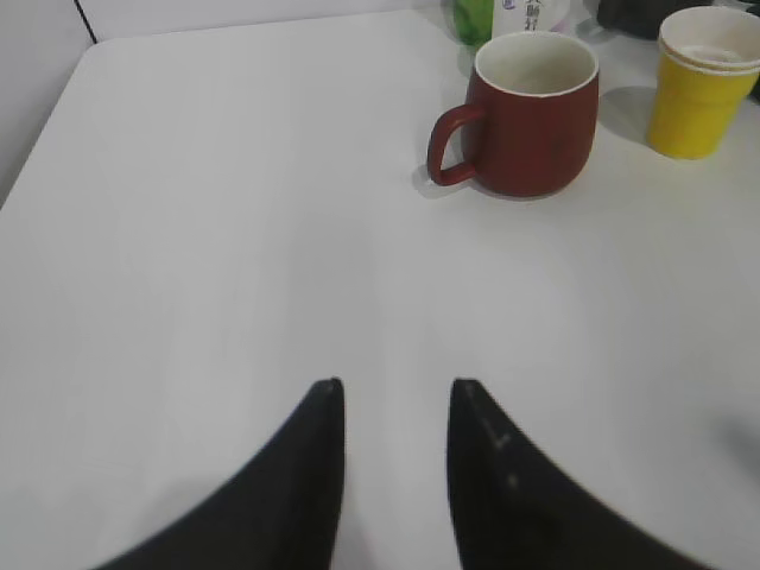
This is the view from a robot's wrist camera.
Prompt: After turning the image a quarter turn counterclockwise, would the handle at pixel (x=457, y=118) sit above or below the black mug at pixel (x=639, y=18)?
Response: below

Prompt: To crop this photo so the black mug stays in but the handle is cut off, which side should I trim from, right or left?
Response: left

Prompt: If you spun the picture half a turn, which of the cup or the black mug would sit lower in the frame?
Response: the black mug

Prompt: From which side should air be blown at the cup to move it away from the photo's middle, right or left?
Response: left

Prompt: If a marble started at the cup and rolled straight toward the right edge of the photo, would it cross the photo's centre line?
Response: no

